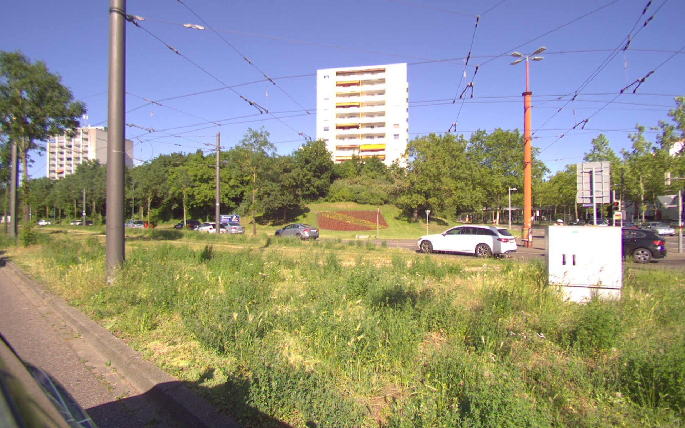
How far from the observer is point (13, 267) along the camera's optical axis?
10684 mm

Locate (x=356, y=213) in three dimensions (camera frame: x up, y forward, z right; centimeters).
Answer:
(-9, 4996, 276)

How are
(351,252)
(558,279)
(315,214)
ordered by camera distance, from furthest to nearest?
(315,214) → (351,252) → (558,279)

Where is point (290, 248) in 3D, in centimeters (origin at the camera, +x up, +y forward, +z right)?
(-183, 1876, -246)

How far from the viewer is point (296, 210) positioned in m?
52.7

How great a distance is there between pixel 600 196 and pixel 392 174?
110ft

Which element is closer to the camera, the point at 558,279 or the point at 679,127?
the point at 558,279

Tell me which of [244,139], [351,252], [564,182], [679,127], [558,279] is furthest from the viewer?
[564,182]

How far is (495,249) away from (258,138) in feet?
57.9

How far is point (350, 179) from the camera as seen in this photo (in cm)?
5741

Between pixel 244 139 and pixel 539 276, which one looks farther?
pixel 244 139

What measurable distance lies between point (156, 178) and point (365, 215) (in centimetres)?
2601

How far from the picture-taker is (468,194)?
67.0m

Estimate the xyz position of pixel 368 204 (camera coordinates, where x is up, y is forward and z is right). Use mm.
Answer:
(1192, 53648, 4657)

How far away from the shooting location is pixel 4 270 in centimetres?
1112

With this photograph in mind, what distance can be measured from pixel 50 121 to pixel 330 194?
1593 inches

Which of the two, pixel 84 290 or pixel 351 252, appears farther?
pixel 351 252

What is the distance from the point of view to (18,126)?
14483 mm

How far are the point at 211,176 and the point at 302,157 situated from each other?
13.8 m

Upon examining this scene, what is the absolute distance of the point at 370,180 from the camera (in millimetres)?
55161

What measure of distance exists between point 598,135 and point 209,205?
199 ft

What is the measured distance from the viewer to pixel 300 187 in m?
46.8

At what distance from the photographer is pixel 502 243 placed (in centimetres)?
1542
